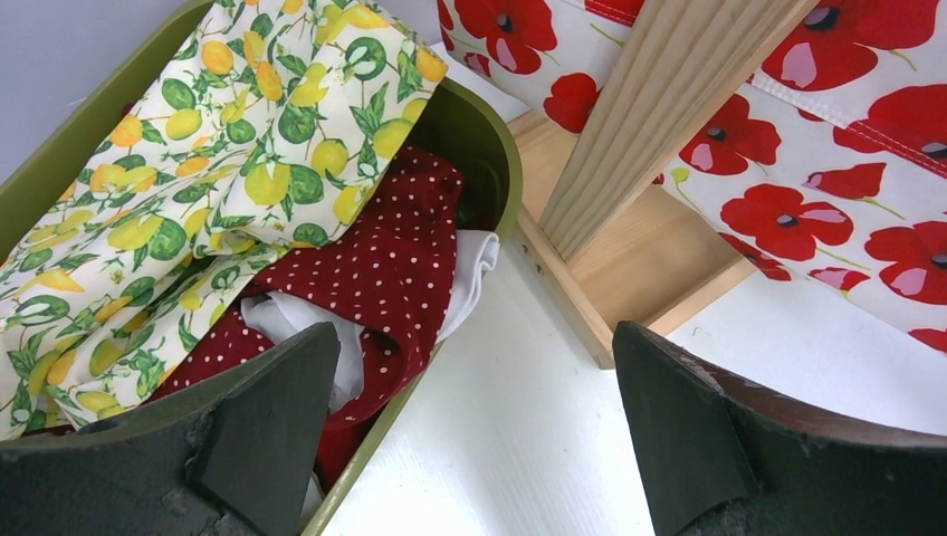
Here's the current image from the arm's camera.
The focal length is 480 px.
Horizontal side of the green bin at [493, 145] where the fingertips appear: left
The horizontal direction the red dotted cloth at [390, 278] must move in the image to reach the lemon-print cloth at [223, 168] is left.
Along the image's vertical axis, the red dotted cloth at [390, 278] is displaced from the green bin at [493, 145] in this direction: down.
